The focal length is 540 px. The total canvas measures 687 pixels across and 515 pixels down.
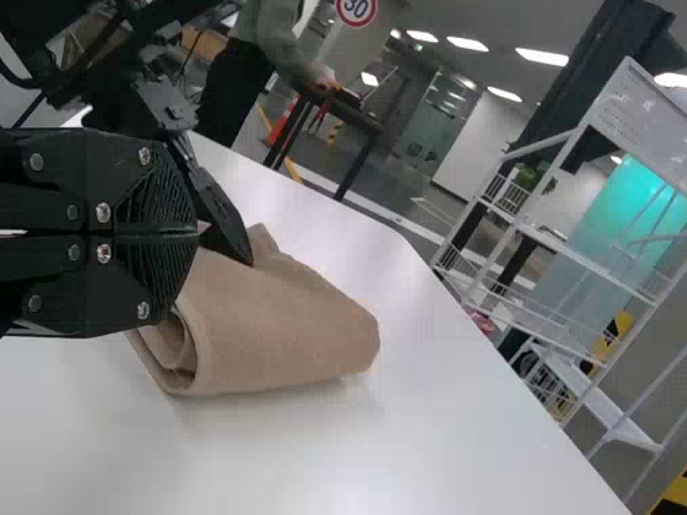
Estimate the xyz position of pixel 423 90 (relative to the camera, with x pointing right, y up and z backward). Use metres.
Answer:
(0.999, 2.097, -6.521)

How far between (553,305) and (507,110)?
15.456 ft

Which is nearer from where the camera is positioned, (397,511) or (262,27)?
(397,511)

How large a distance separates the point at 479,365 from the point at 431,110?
6.35m

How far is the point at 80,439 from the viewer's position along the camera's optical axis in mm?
264

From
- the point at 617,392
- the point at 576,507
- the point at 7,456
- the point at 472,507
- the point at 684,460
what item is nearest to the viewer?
the point at 7,456

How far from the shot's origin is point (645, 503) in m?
1.97

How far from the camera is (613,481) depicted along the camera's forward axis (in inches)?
82.28

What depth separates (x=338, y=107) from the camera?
75.68 inches

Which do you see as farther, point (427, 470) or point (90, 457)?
point (427, 470)

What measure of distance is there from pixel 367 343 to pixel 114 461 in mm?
218

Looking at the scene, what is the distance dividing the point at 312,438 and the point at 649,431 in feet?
7.03

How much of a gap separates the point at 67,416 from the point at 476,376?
43.7cm

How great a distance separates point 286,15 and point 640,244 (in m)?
1.78

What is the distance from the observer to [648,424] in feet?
6.72

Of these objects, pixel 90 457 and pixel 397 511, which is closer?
pixel 90 457

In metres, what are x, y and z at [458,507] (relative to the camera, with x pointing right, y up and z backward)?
(0.078, -0.168, -0.362)

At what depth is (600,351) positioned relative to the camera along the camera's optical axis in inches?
91.68

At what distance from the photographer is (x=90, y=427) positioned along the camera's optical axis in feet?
0.90

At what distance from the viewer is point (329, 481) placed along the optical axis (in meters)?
0.32

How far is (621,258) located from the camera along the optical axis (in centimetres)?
224.7

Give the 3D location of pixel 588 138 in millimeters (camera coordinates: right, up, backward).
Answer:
(926, 449, -1939)

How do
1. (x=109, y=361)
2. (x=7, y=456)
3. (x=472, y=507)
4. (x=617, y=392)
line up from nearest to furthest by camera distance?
1. (x=7, y=456)
2. (x=109, y=361)
3. (x=472, y=507)
4. (x=617, y=392)
